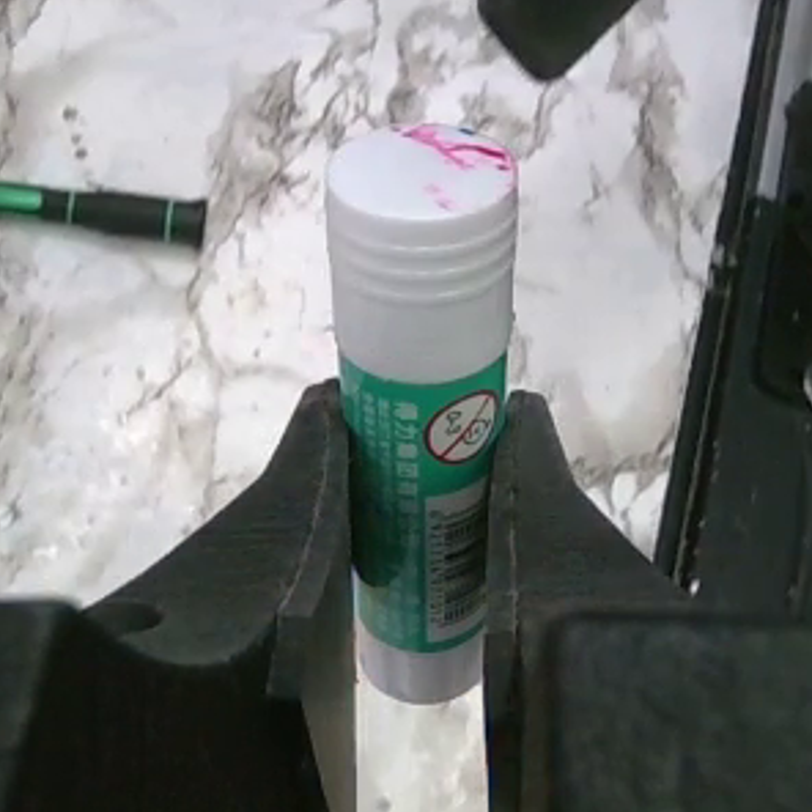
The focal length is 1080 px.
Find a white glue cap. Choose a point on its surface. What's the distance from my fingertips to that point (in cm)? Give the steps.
Where the fingertips would meet: pixel (437, 418), depth ≈ 14.9 cm
White glue cap: pixel (418, 198), depth ≈ 10.3 cm
Ahead = object depth - fingertip depth = 10.3 - 14.9 = -4.6 cm
Right of the fingertips ≈ 0.0 cm
Down from the fingertips ≈ -2.7 cm
Total distance = √(ahead² + right² + down²) = √((-4.6)² + 0.0² + (-2.7)²) = 5.3 cm
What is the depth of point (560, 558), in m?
0.087
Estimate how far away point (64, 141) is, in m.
0.419
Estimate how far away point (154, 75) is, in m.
0.449
